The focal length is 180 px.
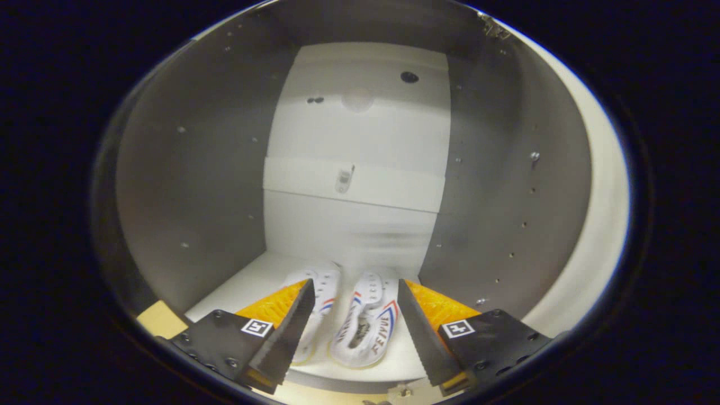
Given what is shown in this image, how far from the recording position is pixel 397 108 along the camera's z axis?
0.905 feet

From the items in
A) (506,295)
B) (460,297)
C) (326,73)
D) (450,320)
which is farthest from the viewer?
(326,73)

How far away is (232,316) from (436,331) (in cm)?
10.7

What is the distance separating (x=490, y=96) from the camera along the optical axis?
0.137 meters

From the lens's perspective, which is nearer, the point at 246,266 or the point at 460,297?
the point at 460,297

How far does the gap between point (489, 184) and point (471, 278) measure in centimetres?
11.9

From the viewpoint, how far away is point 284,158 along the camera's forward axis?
308 mm

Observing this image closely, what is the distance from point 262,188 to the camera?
0.321m

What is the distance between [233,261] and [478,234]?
367 mm

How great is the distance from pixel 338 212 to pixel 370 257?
115mm

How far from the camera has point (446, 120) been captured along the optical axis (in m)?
0.272

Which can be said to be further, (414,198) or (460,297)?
(414,198)

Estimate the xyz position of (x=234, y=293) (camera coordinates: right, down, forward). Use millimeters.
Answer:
(-204, 149, 204)

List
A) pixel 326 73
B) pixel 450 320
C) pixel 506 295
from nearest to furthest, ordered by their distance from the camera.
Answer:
pixel 450 320 < pixel 506 295 < pixel 326 73

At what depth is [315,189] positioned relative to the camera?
317mm

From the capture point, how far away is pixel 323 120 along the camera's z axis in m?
0.289

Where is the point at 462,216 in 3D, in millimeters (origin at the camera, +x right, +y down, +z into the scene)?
(128, 10, 218)

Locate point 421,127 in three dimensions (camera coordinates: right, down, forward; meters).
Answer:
(0.097, -0.164, 0.280)

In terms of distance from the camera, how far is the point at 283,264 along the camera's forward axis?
0.324 meters

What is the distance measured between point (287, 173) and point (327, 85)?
216 millimetres

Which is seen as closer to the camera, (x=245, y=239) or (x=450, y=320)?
(x=450, y=320)

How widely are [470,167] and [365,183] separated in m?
0.171

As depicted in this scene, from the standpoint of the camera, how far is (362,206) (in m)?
0.318
